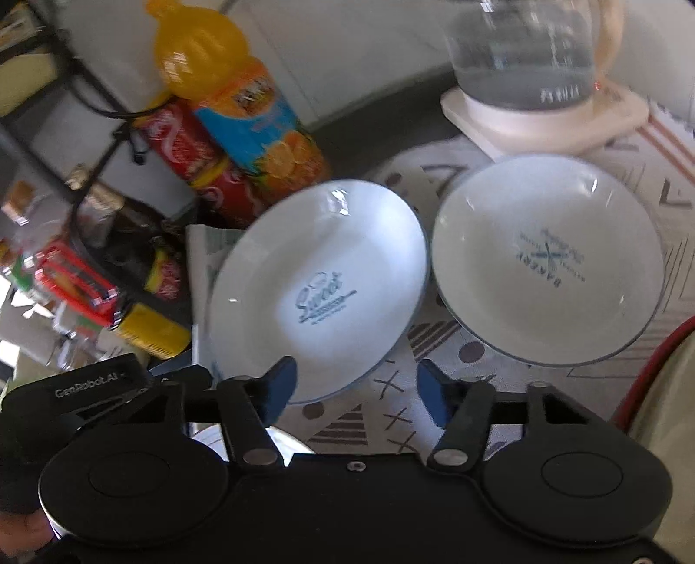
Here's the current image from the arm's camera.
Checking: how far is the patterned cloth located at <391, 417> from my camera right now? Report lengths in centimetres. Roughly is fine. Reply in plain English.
Looking through the camera, the patterned cloth located at <391, 417> is about 20 cm away.
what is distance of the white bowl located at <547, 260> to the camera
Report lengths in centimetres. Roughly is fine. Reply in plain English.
The white bowl located at <547, 260> sits 21 cm from the camera.
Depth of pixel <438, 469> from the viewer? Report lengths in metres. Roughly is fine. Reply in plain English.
The distance between the lens and pixel <438, 469> is 0.05 m.
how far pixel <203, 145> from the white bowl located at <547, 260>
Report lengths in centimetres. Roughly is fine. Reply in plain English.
The direct distance between pixel <203, 145> and the white bowl located at <547, 260> works out to 34 cm.
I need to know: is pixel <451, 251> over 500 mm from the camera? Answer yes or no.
No.
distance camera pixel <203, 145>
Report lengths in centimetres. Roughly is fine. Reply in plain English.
Pixel <203, 145> is at a depth of 29 cm.
